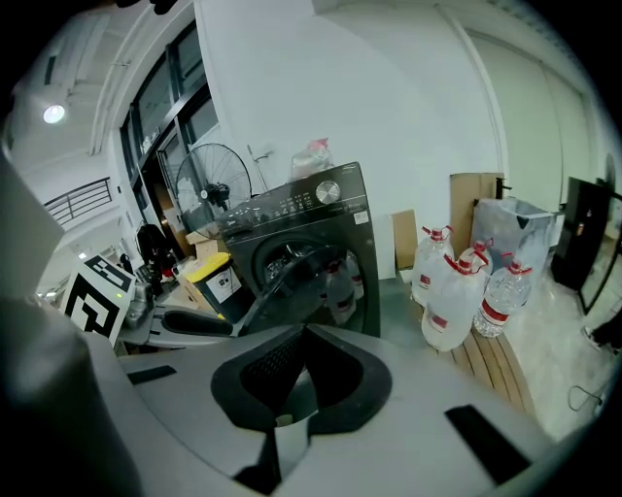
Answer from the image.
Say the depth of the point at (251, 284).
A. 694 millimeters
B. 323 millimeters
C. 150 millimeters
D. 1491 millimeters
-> A. 694 millimeters
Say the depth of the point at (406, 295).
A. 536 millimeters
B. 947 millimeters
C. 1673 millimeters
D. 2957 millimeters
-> B. 947 millimeters
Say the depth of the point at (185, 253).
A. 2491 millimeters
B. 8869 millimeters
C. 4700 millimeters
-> A. 2491 millimeters
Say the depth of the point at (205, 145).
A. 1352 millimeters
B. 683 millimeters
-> A. 1352 millimeters
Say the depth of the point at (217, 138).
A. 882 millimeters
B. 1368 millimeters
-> B. 1368 millimeters
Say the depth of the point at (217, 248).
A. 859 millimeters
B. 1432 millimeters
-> B. 1432 millimeters
